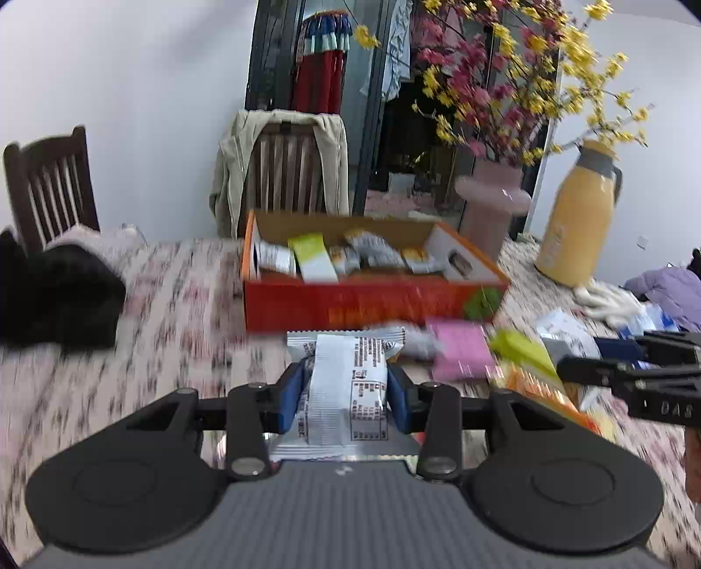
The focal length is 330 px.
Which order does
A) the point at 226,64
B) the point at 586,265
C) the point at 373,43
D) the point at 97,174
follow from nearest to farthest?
the point at 373,43, the point at 586,265, the point at 97,174, the point at 226,64

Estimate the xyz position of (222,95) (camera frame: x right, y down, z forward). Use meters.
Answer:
(-0.639, -1.016, 1.399)

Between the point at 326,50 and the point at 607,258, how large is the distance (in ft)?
8.072

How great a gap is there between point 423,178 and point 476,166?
11.305 feet

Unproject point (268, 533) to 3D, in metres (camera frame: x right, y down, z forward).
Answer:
(-0.012, 0.039, 0.041)

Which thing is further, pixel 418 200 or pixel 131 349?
pixel 418 200

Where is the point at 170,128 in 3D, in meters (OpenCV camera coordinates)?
(-0.888, -0.822, 1.348)

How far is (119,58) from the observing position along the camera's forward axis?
871 mm

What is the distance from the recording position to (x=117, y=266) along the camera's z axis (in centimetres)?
41.9

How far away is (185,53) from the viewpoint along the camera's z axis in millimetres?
1182

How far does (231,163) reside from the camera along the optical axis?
110.3cm

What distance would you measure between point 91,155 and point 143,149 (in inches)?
16.25

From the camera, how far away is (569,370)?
211 mm

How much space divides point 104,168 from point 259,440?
1512 mm

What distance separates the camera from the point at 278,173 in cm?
119.9

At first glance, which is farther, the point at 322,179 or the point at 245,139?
the point at 322,179

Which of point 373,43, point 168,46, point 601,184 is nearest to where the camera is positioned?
point 373,43

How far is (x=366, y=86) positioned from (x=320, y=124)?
41.06 inches

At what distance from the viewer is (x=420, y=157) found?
364.3 cm

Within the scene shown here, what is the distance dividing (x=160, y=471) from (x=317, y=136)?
1264 millimetres

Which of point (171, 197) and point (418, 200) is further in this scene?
point (418, 200)

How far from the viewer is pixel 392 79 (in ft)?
6.652

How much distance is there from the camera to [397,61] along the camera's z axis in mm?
1983
